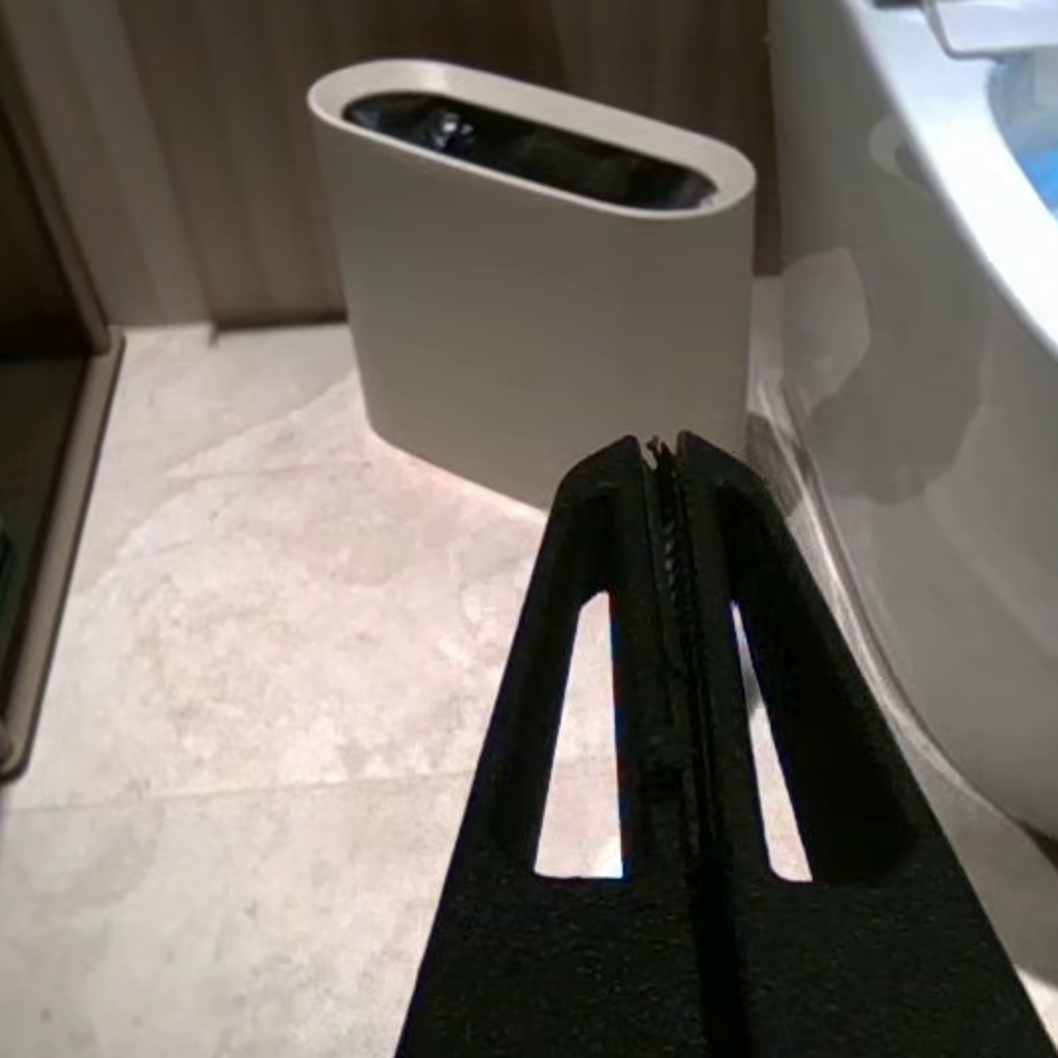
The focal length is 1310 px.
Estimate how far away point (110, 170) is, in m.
1.112
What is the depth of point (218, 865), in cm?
87.6
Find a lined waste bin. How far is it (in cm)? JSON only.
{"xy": [535, 216], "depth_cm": 83.3}
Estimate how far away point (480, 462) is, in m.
1.070
